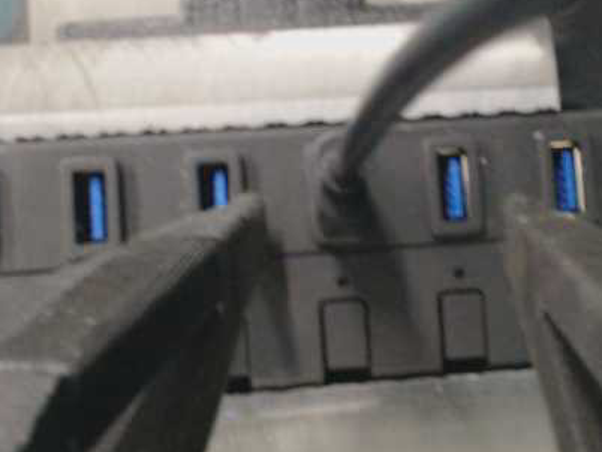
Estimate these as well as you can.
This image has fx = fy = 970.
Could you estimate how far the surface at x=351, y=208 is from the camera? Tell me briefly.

The estimated depth of the surface at x=351, y=208 from the camera is 17.0 cm.

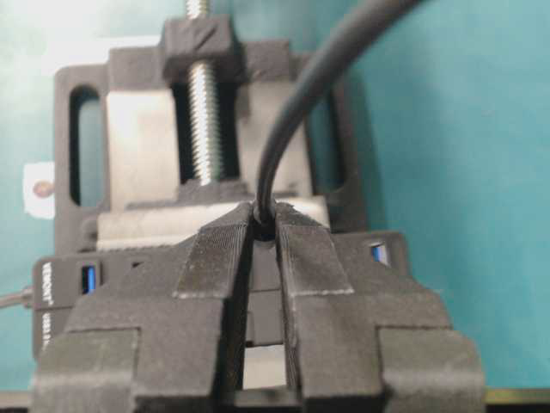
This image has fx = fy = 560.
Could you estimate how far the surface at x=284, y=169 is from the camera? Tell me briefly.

The estimated depth of the surface at x=284, y=169 from the camera is 28.3 cm.

